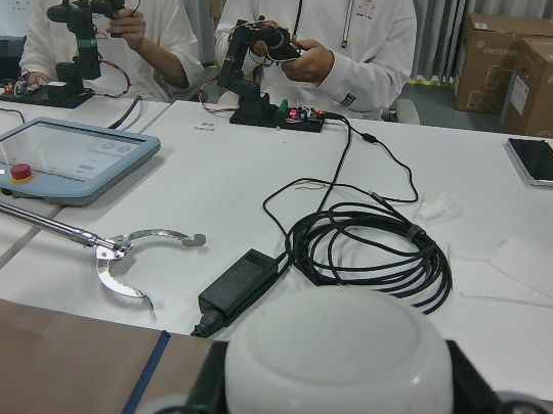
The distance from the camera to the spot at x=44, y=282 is 2 ft.
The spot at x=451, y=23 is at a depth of 10 ft.
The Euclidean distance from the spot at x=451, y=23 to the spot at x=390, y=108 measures 6 ft.
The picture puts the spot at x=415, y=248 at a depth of 2 ft.
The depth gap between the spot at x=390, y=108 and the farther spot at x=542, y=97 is 3 ft.
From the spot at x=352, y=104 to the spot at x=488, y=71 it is 6 ft.
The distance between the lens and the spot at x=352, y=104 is 4 ft.
